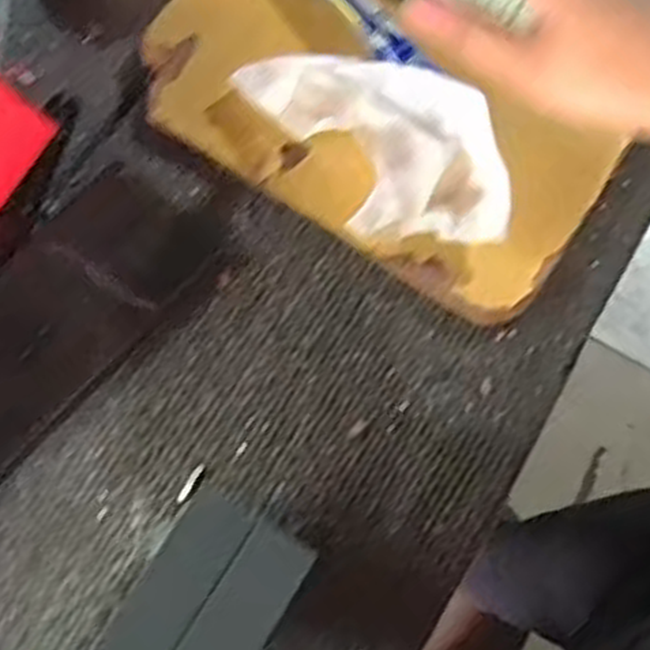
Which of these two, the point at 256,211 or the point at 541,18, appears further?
the point at 256,211

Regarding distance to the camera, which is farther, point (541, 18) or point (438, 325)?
point (438, 325)

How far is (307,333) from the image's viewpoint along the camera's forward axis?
434 millimetres

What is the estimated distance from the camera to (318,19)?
463 millimetres

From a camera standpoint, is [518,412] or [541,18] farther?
[518,412]

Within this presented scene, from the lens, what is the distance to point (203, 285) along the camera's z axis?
439 mm

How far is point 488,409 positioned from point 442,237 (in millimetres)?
83

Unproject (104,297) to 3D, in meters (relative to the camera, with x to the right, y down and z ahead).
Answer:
(-0.107, -0.013, 0.434)

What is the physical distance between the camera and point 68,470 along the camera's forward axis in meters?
0.413

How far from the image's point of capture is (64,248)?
0.438 meters

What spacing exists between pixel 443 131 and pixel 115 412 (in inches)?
8.16

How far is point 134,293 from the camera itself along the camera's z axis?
1.426ft

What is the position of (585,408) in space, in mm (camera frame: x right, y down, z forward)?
(388, 124, 1382)

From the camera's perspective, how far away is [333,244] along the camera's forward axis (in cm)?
44.1

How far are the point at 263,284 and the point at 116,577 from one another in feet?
0.497

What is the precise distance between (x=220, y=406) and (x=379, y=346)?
0.264 ft

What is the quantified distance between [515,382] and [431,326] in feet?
0.155

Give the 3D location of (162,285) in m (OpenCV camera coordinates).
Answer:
(-0.079, -0.019, 0.437)

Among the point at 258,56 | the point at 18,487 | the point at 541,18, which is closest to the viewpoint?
the point at 541,18

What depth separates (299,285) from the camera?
439 millimetres

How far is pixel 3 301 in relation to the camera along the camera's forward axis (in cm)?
43.3

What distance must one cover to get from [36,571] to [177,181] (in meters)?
0.197

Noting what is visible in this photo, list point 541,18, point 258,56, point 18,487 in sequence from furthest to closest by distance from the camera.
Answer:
point 258,56, point 18,487, point 541,18
